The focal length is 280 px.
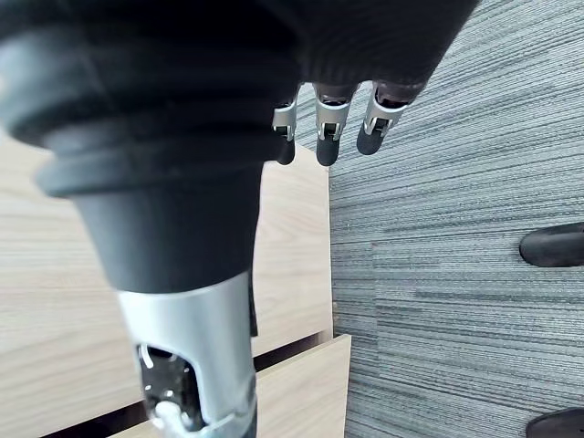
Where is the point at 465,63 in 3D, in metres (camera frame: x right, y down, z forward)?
(0.364, -0.331, 0.546)

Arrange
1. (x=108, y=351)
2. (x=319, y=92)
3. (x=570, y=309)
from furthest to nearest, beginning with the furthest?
(x=570, y=309) → (x=108, y=351) → (x=319, y=92)

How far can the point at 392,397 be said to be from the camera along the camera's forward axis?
0.603 metres

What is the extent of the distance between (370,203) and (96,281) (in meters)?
0.568

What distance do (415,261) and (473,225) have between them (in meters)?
0.128

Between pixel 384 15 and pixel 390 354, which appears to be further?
pixel 390 354

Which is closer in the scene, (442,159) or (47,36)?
(47,36)

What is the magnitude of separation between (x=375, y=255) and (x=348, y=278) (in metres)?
0.095

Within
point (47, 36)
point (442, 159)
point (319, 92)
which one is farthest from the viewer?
point (442, 159)

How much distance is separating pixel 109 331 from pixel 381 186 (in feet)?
1.937

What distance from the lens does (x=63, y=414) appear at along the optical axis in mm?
272

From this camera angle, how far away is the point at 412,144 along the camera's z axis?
609 millimetres

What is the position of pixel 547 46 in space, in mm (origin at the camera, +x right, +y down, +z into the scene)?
(458, -315, 460)

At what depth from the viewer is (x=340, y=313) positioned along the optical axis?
700 millimetres

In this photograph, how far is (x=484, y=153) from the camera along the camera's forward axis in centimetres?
52.0

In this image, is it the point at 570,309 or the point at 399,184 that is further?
the point at 399,184

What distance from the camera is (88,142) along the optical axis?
0.043m

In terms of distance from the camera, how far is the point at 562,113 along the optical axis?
17.50 inches

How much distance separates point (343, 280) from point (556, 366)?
16.02 inches

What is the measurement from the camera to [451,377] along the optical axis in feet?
1.751

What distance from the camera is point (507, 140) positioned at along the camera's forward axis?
0.495m

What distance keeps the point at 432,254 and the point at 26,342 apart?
63.8cm

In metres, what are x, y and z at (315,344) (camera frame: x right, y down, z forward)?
(0.074, 0.274, 0.650)
